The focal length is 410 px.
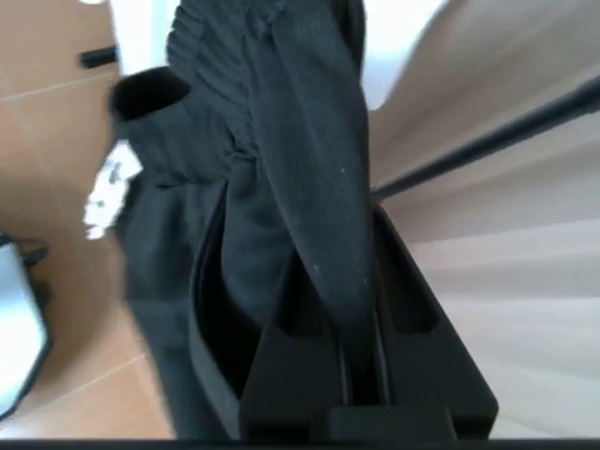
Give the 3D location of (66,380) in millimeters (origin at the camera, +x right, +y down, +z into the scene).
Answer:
(-622, 417, 1086)

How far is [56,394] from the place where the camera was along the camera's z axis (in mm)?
1071

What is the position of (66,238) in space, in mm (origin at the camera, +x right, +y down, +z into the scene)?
(-654, 37, 1148)

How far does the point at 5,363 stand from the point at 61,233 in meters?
0.410

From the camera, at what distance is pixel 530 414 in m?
1.025

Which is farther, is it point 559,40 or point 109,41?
point 109,41

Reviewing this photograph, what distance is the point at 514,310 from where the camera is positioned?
3.007 ft

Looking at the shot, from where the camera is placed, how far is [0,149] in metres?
1.134

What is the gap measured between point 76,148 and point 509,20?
115.3 cm

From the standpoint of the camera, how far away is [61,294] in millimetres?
1116

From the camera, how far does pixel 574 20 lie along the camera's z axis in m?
0.575

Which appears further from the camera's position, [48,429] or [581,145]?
[48,429]

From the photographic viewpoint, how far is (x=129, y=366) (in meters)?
1.147

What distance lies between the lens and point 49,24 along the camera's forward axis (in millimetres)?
1243

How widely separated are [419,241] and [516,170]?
0.405 meters

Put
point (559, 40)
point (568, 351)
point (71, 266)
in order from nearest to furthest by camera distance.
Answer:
point (559, 40)
point (568, 351)
point (71, 266)

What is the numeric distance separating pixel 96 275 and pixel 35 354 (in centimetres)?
32.5

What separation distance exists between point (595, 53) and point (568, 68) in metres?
0.042

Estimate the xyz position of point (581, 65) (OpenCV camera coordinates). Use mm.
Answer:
(421, -238, 582)

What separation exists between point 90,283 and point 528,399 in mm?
1216

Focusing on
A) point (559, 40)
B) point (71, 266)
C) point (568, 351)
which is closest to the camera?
point (559, 40)

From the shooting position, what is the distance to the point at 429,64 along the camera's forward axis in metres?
0.852
